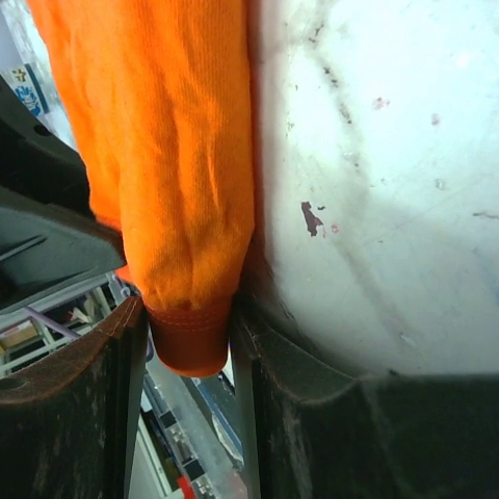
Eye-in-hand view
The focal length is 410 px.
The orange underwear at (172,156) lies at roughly 9 cm from the camera.
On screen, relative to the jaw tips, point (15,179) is higher.
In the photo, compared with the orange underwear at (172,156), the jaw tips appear lower.
